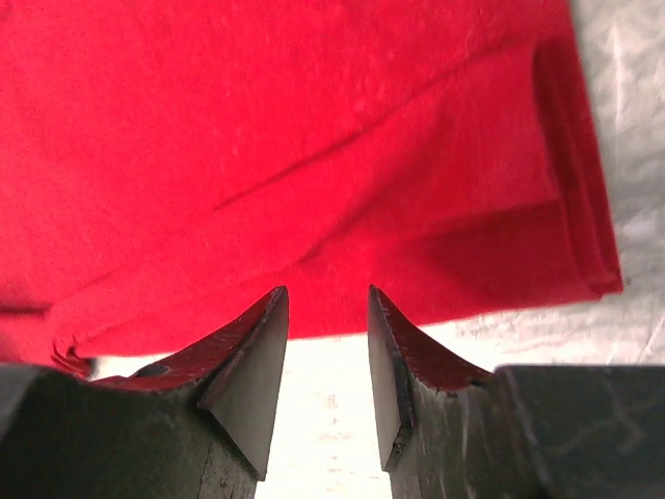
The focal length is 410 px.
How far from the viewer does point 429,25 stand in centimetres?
13.8

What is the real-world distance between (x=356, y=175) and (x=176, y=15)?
117 mm

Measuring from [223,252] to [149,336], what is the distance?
12.5 cm

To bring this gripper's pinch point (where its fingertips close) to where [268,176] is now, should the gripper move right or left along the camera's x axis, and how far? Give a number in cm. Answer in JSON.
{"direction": "left", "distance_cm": 2.9}

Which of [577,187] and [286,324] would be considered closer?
[577,187]

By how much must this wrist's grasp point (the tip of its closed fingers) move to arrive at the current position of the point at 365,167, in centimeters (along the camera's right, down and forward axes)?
(1.5, -5.1, 1.9)

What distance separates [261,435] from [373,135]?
11.3 cm

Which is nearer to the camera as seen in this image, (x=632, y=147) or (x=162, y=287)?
(x=632, y=147)

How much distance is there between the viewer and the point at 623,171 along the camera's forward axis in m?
0.126

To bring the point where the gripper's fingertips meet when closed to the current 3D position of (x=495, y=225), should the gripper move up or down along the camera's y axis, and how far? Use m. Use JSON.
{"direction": "up", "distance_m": 0.026}

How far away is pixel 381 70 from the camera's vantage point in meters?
0.151

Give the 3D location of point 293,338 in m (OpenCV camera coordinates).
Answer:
(-0.026, 0.050, 0.223)

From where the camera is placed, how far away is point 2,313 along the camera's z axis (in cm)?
42.0

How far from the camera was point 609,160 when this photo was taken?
0.416ft

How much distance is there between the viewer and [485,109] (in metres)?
0.132

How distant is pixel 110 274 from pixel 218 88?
18.4cm

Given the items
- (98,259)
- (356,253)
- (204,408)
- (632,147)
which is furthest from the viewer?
(98,259)

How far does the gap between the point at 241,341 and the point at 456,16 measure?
0.121m

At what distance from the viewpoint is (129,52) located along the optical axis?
0.214 m

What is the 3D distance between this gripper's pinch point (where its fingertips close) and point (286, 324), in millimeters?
18

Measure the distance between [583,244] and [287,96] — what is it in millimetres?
128

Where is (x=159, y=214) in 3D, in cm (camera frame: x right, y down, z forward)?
(-11.1, -2.0, 24.9)

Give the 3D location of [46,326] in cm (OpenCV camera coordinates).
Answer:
(-26.1, 7.0, 35.7)

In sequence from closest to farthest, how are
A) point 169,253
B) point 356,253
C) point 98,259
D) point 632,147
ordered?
point 632,147, point 356,253, point 169,253, point 98,259

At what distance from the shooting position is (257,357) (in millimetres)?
99

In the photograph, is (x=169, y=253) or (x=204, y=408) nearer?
(x=204, y=408)

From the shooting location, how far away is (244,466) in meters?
0.088
